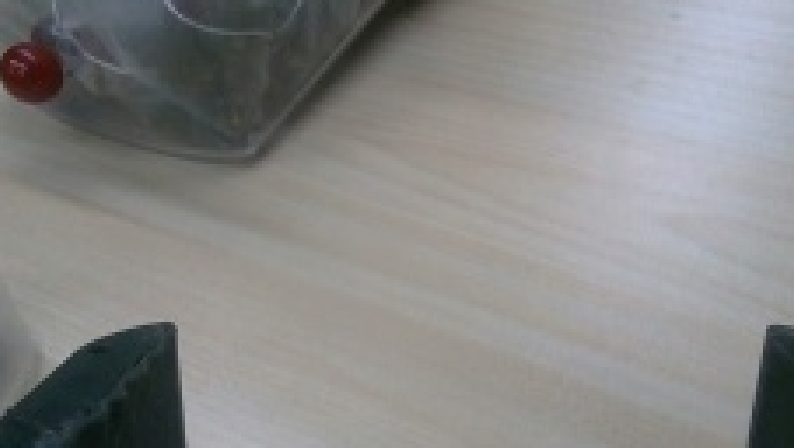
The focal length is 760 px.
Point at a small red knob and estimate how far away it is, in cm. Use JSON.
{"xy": [33, 75], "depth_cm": 21.8}
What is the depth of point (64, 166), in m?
0.243
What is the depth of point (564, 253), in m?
0.203
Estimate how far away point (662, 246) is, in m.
0.203
